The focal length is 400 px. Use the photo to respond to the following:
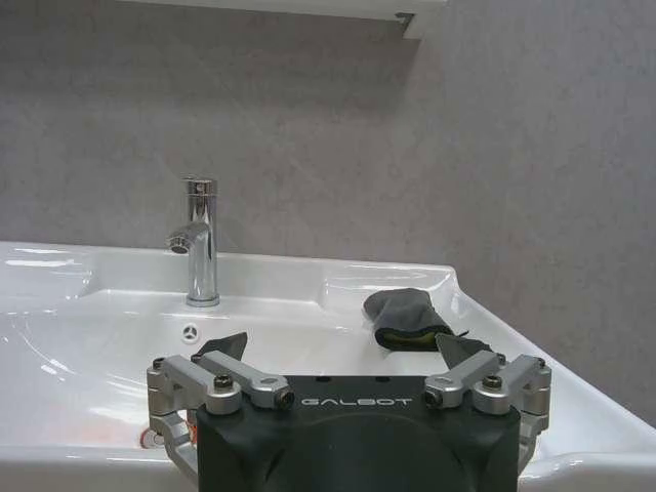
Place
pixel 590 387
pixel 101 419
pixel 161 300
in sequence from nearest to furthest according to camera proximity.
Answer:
pixel 590 387, pixel 101 419, pixel 161 300

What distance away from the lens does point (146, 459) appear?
0.226 m

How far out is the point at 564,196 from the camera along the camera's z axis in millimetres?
673

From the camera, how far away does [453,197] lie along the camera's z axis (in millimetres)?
671

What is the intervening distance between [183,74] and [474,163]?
49.2cm

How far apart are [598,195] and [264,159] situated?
22.27 inches

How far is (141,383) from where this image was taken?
0.552 m

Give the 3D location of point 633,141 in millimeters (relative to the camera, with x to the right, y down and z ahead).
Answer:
(521, -178, 661)

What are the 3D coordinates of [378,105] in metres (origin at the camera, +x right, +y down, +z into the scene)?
(0.092, -0.232, 0.646)

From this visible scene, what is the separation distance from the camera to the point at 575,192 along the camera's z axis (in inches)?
26.48

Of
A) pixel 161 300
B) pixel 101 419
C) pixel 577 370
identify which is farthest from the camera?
pixel 577 370

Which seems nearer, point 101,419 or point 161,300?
point 101,419

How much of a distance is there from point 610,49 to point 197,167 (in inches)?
27.40

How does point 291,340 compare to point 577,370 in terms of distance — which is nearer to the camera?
point 291,340

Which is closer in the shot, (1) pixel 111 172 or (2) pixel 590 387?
(2) pixel 590 387

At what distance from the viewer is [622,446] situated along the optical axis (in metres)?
0.250

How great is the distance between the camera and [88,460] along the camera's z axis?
22.5 cm

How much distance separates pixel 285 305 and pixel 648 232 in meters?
0.635

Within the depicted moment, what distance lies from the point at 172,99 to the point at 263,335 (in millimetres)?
401

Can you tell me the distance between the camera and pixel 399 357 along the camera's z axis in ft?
1.551

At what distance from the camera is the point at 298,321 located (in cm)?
58.5

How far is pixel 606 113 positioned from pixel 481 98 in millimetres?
212

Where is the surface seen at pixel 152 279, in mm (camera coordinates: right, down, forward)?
(-277, 50, 652)
